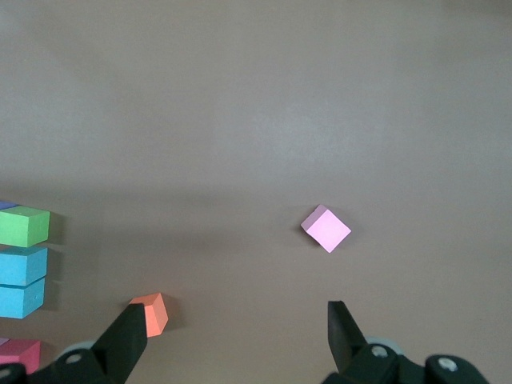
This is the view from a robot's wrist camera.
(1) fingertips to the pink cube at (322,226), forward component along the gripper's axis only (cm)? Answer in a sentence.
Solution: In the gripper's forward direction, the gap from the tips to the pink cube at (322,226) measures 40.5 cm.
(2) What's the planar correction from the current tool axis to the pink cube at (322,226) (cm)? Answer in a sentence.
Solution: In the gripper's own frame, pointing the fingers straight at the pink cube at (322,226) calls for a shift of 13.5 cm right and 4.8 cm down.
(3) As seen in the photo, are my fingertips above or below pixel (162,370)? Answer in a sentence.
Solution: The fingertips appear above pixel (162,370) in the photo.
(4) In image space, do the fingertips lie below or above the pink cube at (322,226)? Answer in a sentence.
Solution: In the 2D image, the fingertips are below the pink cube at (322,226).
